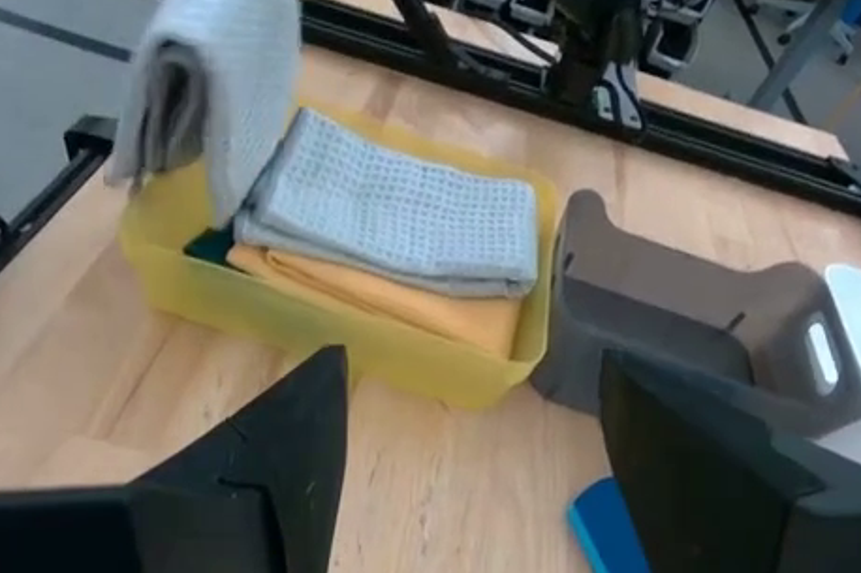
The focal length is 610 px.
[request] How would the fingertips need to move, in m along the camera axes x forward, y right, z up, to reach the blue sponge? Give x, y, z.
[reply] 0.230, 0.090, -0.123
